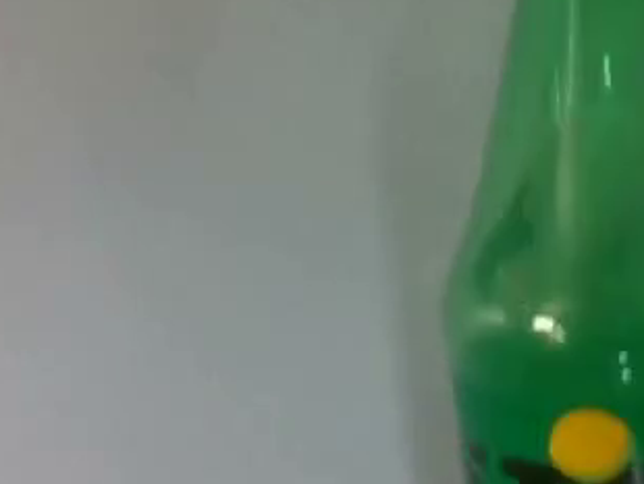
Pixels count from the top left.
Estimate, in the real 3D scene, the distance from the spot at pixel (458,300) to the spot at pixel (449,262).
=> roughly 27mm
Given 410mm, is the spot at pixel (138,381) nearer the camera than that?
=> yes
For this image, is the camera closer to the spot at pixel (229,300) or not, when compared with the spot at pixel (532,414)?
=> no
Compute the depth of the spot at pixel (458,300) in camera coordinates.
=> roughly 185mm
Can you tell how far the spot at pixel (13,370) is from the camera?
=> roughly 213mm
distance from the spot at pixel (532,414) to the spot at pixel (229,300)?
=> roughly 66mm
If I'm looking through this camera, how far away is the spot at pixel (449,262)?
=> roughly 211mm
